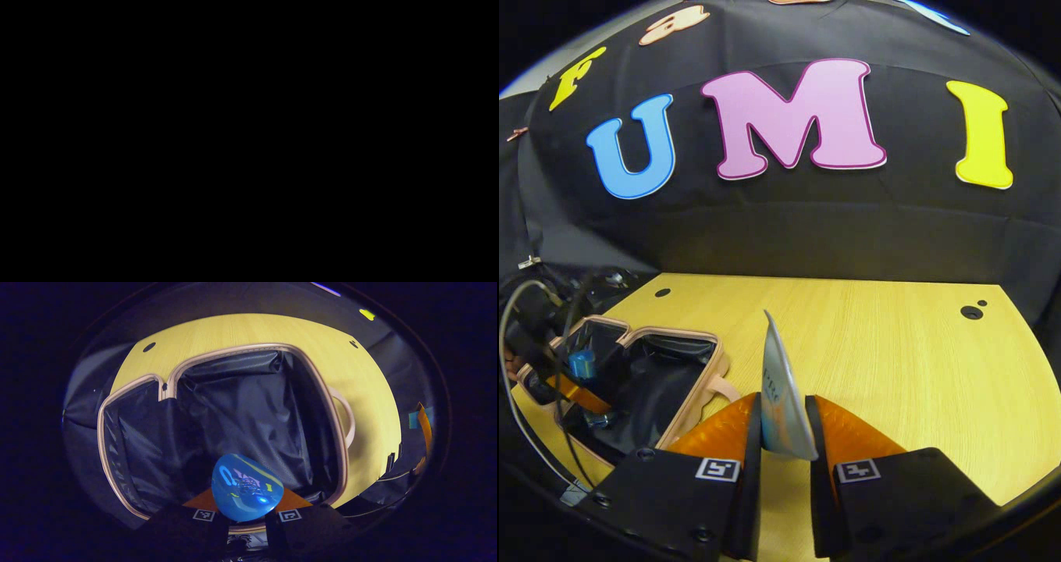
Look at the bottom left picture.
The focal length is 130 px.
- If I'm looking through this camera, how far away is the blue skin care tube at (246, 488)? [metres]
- 0.071 m or so.
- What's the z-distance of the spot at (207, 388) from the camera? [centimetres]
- 20.1 cm or so.
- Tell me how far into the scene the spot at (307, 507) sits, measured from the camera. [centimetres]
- It's roughly 6.2 cm from the lens.
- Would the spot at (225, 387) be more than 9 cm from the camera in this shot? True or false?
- true
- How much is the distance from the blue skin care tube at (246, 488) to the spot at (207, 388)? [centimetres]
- Looks like 18.9 cm.
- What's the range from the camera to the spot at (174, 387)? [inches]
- Roughly 6.3 in from the viewpoint.
